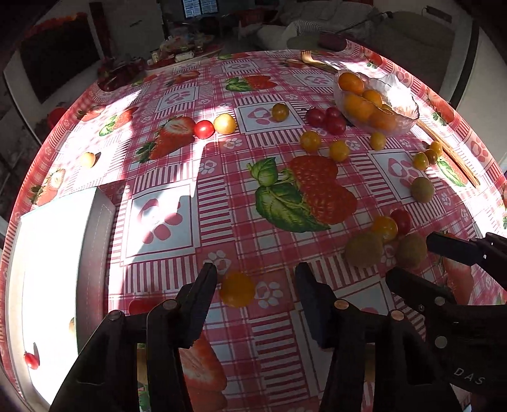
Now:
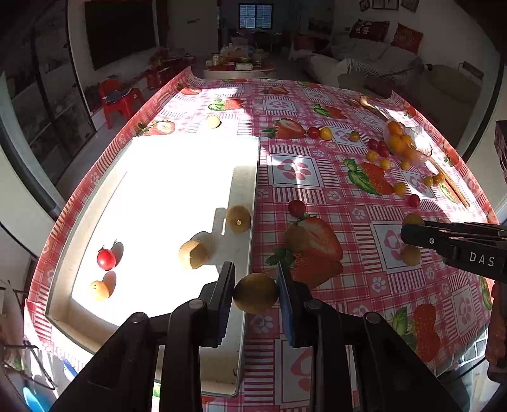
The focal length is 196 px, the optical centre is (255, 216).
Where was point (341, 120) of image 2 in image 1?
[265, 91]
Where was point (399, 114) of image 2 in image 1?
[359, 65]
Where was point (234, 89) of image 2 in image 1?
[137, 94]
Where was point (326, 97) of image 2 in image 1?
[252, 65]
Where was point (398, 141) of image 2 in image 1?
[360, 102]
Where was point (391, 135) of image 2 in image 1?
[345, 94]
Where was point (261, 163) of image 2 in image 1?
[119, 218]
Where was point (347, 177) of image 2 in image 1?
[252, 206]
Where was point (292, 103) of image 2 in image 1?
[198, 88]
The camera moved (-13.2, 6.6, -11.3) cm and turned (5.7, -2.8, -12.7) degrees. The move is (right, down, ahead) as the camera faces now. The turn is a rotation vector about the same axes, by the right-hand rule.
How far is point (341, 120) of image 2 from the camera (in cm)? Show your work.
Same point in image 1: (265, 91)
Lens distortion: too large to triangulate
Depth by eye ≈ 38.4 cm
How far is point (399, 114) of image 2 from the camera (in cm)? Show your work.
Same point in image 1: (359, 65)
Lens distortion: too large to triangulate
Depth by eye ≈ 48.0 cm
